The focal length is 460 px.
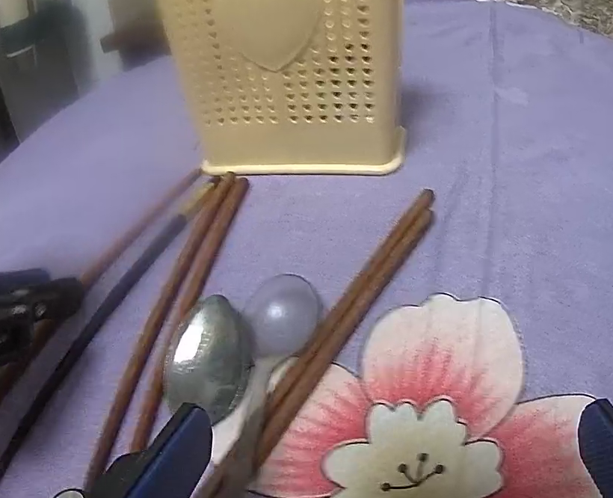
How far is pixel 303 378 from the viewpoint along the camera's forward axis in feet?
0.555

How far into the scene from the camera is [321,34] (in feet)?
0.714

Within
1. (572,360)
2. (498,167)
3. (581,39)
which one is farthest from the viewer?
(581,39)

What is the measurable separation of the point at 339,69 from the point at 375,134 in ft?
0.147

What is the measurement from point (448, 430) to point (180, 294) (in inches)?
5.44

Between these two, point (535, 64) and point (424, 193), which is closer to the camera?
point (424, 193)

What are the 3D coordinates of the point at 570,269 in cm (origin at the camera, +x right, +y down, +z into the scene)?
(12.3, 0.9, 19.0)

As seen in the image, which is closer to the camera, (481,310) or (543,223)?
(481,310)

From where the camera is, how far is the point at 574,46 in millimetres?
408

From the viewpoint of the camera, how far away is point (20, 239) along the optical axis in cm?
28.6

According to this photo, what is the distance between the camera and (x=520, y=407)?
0.480ft

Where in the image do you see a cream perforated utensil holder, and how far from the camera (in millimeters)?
(289, 54), 228 millimeters

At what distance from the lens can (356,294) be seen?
19.5 cm

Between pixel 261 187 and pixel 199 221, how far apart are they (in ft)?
0.146

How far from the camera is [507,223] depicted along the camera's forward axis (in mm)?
220

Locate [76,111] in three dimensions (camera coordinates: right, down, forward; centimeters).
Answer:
(-26.6, -15.5, 45.9)

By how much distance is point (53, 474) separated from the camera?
15.5cm
